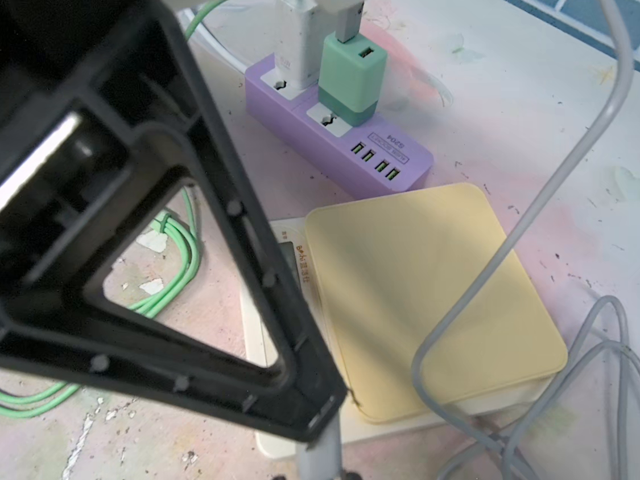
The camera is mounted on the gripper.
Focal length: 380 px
To drag the yellow-topped electronic scale near (421, 295) toward the middle of the image, which side of it do you hold, left or right?
Left
Suppose the image is mirrored across its vertical midline. Is the yellow-topped electronic scale near (421, 295) then left or right of centre?
Left
